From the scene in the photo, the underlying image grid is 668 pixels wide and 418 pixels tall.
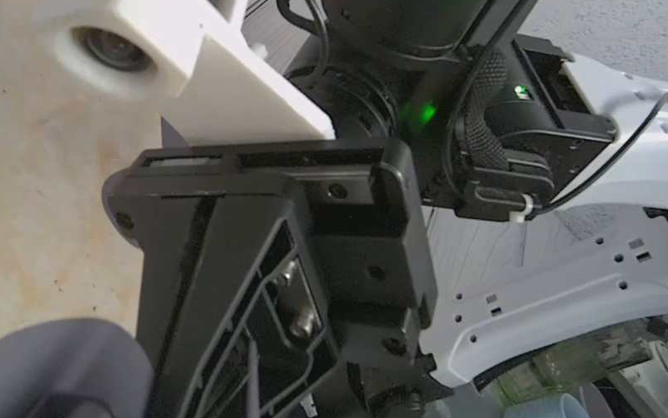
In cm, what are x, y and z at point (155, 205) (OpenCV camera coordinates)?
(-5.5, -0.1, 16.5)

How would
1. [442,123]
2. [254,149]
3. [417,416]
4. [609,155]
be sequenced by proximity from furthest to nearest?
[417,416] → [609,155] → [442,123] → [254,149]

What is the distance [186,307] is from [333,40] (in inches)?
4.32

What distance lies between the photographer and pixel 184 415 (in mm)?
137

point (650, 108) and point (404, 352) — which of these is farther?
point (650, 108)

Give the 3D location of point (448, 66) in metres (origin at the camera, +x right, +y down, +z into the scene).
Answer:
(0.040, -0.050, 0.215)

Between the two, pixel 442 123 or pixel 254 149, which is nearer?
pixel 254 149

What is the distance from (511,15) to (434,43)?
2.9cm

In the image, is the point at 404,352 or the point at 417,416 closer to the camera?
the point at 404,352

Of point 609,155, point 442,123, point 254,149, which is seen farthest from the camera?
point 609,155

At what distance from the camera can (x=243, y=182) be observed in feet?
0.528

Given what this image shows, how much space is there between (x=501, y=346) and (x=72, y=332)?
0.405m

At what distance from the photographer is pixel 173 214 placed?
0.525ft

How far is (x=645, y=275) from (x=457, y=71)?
266mm

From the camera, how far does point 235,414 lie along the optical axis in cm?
16.0

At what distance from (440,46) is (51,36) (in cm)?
13.7

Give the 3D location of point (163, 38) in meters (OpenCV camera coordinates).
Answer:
(-0.035, -0.032, 0.107)

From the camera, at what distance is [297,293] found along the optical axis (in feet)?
0.540

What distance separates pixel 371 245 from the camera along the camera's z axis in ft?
0.532

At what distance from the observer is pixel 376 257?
0.165m

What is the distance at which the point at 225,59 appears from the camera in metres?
0.132

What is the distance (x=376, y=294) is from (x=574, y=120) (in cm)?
14.1

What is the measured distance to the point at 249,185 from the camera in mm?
160
